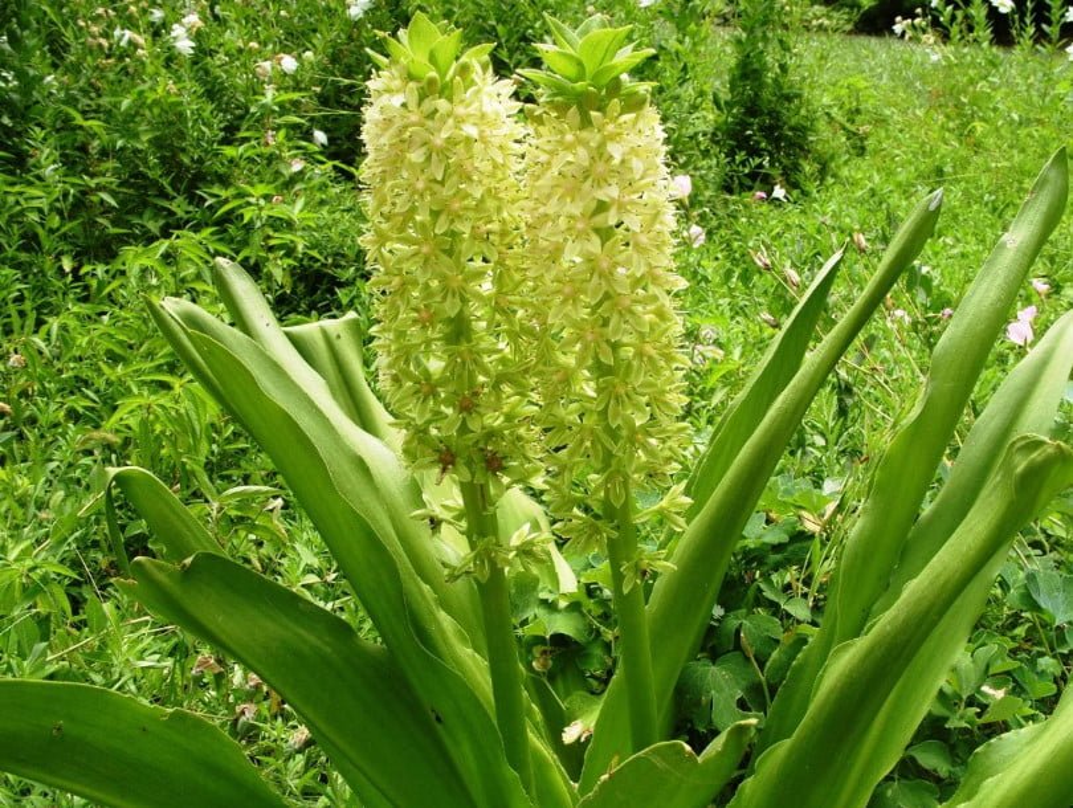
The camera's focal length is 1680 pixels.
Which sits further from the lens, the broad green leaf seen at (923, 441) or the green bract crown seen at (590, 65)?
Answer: The broad green leaf.
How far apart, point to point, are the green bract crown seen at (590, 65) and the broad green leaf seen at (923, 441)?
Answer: 0.360 m.
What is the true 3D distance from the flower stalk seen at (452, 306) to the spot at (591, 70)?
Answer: 0.148 m.
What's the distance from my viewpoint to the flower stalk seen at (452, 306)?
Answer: 0.920 m.
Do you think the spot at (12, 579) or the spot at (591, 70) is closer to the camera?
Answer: The spot at (591, 70).
